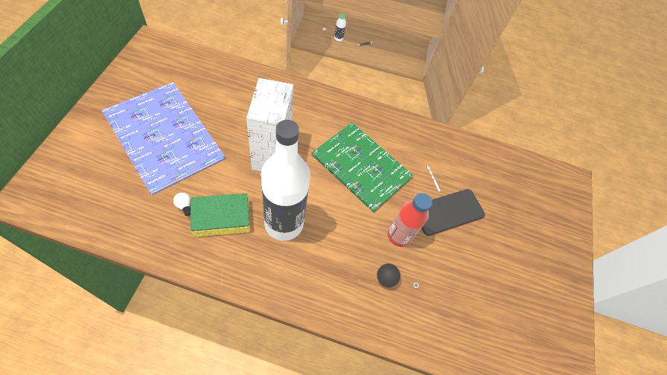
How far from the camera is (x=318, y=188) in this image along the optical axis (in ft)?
2.744

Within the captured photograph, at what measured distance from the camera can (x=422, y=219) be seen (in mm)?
698

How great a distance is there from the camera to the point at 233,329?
4.680ft

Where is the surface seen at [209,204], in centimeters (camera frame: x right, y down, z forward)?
(-23.0, 3.1, 75.3)

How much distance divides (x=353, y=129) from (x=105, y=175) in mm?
516

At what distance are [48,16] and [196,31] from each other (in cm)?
147.1

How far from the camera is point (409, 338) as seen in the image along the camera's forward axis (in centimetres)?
71.3

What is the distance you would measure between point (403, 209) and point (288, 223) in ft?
0.664

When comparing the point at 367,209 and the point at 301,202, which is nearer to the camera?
the point at 301,202

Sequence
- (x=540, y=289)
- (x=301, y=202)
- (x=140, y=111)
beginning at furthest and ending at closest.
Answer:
(x=140, y=111)
(x=540, y=289)
(x=301, y=202)

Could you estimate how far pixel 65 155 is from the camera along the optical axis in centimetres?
80.3

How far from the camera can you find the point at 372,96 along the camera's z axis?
2.031m

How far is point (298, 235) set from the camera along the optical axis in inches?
30.76

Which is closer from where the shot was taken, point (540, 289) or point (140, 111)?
point (540, 289)

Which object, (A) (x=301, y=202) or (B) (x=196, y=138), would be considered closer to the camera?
(A) (x=301, y=202)

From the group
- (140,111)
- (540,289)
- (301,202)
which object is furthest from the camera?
(140,111)

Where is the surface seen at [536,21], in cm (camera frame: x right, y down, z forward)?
(123.9, -101.2, 248.3)

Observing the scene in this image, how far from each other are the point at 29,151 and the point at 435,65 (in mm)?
1670

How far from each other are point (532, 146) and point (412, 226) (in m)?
1.564

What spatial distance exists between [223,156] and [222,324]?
0.826 metres

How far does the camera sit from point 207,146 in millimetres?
839

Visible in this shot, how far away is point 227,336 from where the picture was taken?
141.3 cm

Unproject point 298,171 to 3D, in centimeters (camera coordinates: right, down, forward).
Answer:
(-5.2, -2.3, 59.5)
